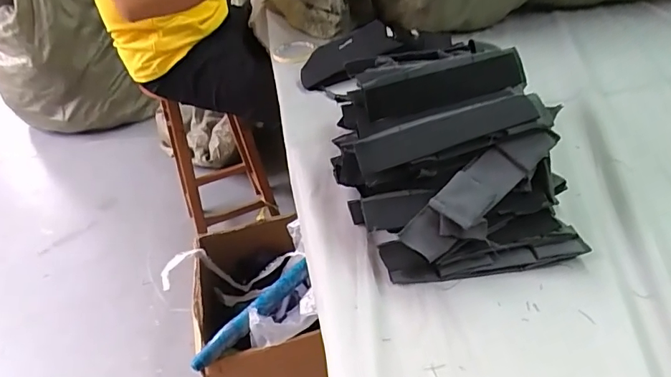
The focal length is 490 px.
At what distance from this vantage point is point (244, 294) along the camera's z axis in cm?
125.5

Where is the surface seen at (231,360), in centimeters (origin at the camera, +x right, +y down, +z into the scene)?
(-21.2, 35.1, 98.7)

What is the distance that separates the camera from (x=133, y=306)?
1480 mm

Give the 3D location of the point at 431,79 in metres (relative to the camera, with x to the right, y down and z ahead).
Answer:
(0.110, -0.125, 0.556)

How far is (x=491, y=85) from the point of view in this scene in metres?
0.571

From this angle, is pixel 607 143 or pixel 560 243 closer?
pixel 560 243

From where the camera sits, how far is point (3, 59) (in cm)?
213.8

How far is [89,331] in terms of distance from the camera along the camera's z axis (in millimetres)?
1449

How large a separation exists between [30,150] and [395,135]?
2332 millimetres

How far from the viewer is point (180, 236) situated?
172.5 centimetres

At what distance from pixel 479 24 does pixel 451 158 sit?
1.954ft

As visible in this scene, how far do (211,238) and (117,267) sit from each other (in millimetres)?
494

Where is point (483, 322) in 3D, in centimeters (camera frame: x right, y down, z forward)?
(13.9, 12.5, 45.5)

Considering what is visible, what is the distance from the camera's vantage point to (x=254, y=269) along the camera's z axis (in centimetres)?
137.6

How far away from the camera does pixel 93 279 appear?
1.595 m

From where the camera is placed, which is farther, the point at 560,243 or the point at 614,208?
the point at 614,208

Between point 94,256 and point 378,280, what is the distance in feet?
4.853

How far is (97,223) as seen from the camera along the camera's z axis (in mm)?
1790

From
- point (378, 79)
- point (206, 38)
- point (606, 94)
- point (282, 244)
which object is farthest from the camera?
point (282, 244)

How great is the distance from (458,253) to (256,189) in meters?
1.396

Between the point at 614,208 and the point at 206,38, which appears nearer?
the point at 614,208

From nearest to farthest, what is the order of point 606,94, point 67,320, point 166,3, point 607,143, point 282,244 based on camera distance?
point 607,143, point 606,94, point 166,3, point 282,244, point 67,320

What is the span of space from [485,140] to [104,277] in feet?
4.814
